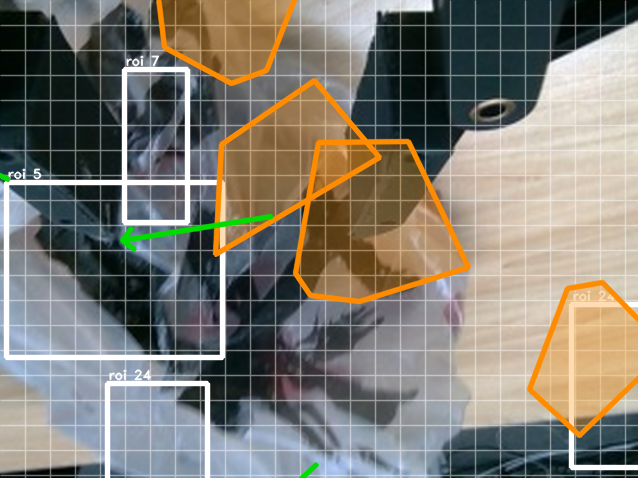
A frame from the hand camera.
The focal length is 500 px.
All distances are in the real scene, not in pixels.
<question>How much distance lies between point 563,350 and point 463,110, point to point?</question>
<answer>Best guess: 12.5 inches.</answer>
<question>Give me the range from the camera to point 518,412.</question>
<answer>Depth: 15.4 inches.</answer>
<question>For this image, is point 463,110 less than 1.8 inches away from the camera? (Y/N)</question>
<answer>N.</answer>
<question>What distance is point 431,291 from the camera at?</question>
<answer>It's about 9.0 inches away.</answer>
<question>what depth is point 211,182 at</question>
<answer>Looks like 5.9 inches.</answer>
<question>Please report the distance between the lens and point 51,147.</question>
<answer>Its depth is about 2.8 inches.</answer>
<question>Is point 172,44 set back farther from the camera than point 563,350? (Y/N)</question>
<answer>N.</answer>
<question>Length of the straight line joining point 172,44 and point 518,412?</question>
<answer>About 14.4 inches apart.</answer>
